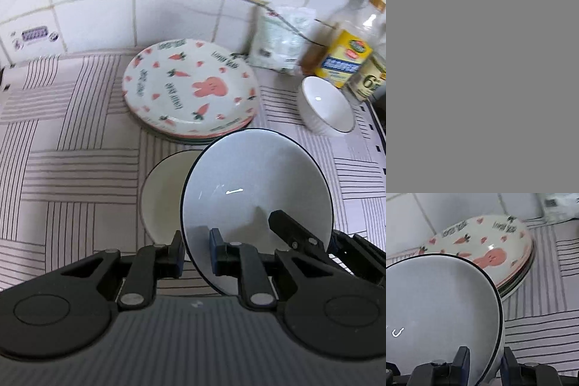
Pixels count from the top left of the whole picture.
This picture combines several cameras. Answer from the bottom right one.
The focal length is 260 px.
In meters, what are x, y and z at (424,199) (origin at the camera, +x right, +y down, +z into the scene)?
(-0.111, -0.172, 0.470)

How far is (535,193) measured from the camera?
0.441 metres

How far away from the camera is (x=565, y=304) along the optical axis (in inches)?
11.93

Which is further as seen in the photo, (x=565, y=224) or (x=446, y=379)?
(x=565, y=224)

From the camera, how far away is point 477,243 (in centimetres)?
42.4

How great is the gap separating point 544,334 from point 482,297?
154mm

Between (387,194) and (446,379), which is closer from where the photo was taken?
(446,379)

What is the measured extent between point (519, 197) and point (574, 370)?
0.326 m

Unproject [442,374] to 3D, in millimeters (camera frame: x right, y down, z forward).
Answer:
(-16, 33, 97)

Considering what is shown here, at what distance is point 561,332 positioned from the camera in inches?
10.92

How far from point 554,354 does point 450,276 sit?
0.153 m

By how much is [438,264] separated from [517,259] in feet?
0.632

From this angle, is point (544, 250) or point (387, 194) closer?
point (544, 250)

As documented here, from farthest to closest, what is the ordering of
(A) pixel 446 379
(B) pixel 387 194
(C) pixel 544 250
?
(B) pixel 387 194, (C) pixel 544 250, (A) pixel 446 379

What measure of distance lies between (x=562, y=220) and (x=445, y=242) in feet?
0.662

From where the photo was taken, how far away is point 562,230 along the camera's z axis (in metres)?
0.409

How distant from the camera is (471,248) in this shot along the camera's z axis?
419mm

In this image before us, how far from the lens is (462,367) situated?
0.337ft

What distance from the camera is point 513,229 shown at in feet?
1.265

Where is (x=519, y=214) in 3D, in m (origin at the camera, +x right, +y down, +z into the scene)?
(0.069, -0.142, 0.475)

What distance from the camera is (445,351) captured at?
169mm

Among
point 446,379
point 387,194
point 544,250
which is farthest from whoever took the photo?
point 387,194

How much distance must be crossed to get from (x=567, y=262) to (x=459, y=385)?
301 mm
